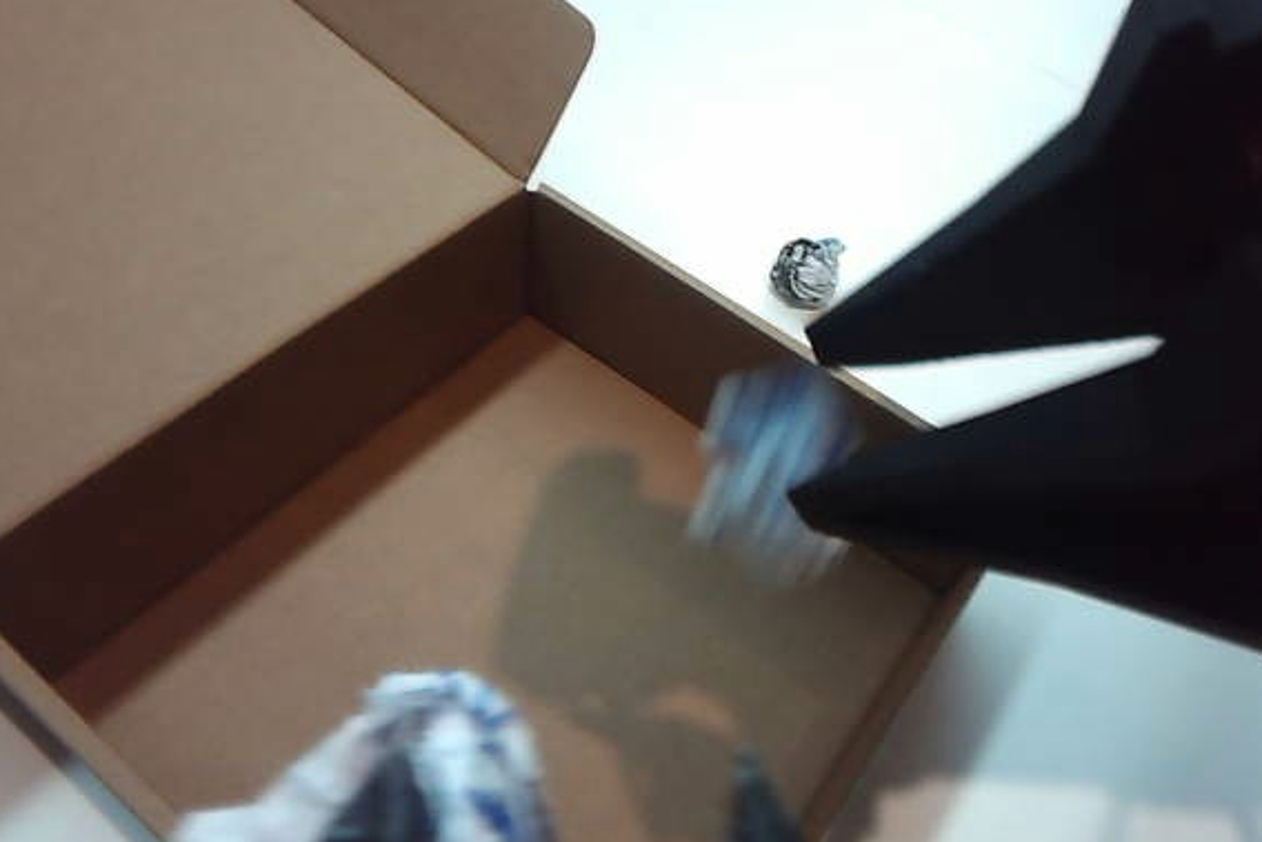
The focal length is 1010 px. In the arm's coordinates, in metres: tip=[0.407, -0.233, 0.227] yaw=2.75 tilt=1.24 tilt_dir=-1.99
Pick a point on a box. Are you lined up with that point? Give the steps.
Box: at (325, 409)
Spot straight below the gripper: below the image
Error right in the image ≈ -0.086 m
Error up in the image ≈ 0.167 m
Image right, in the arm's axes = (cos(yaw), sin(yaw)) = (cos(2.75), sin(2.75)) = (-0.924, 0.382)
Image up, in the arm's axes = (-sin(yaw), cos(yaw)) = (-0.382, -0.924)
Move = error right × image right + error up × image up = -0.086 × (-0.924, 0.382) + 0.167 × (-0.382, -0.924) = (0.016, -0.187) m
New position = tip + move = (0.407, -0.233) + (0.016, -0.187) = (0.423, -0.420) m
Length of the move = √(0.016² + (-0.187)²) = 0.188 m
Lined up (within 0.02 m)? 0.188 ≥ 0.02, so no
